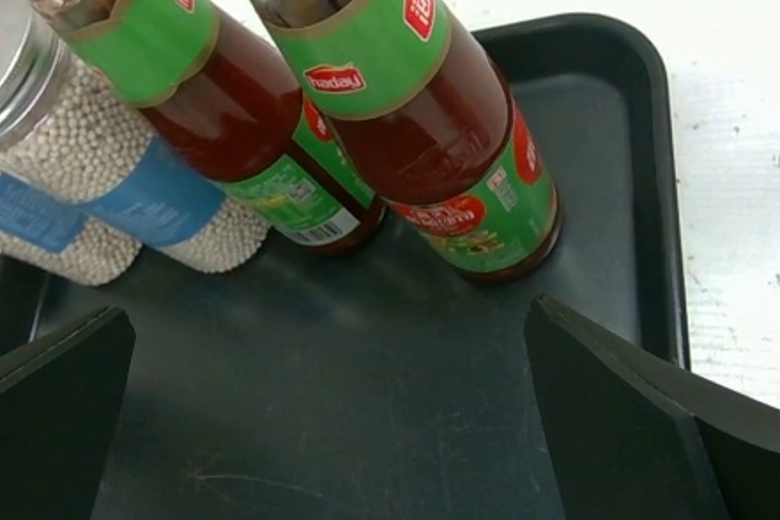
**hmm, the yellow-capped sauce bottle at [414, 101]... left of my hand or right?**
That's right.

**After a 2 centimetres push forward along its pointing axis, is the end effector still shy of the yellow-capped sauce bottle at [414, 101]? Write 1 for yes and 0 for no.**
1

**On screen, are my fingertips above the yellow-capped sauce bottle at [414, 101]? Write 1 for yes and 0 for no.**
0.

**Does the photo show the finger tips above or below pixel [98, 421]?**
In the photo, the finger tips are above pixel [98, 421].

